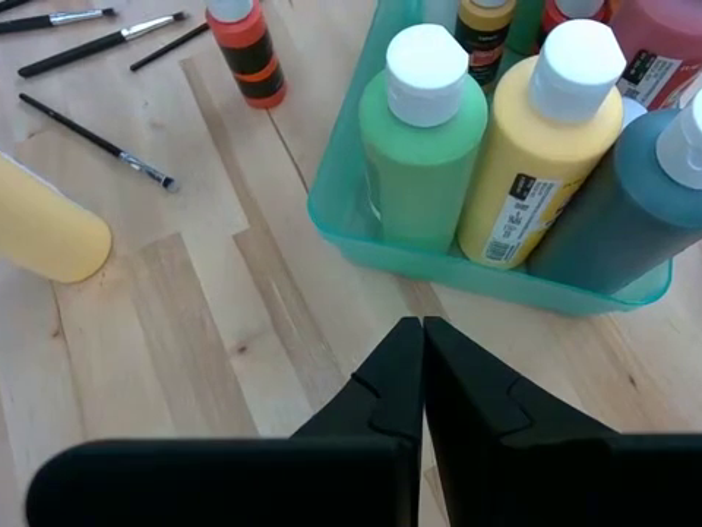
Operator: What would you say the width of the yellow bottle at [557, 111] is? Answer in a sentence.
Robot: I'd say 1.8 inches.
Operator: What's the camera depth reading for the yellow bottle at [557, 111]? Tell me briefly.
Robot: About 6.5 inches from the camera.
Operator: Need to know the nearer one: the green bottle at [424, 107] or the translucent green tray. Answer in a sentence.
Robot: The green bottle is nearer the lens.
